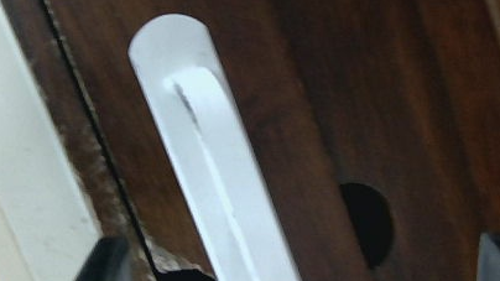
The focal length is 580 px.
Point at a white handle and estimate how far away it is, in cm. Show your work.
Position in the image: (181, 77)
Endpoints: (197, 224), (269, 197)
Apparent size = √((269 - 197)² + (224 - 197)²) = 77 px
Real size ≈ 2.8 cm
Depth = focal length × real size / apparent size = 580 × 2.8 / 77 = 21.1 cm
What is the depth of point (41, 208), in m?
0.208
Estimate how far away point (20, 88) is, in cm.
20.5
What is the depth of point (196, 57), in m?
0.212
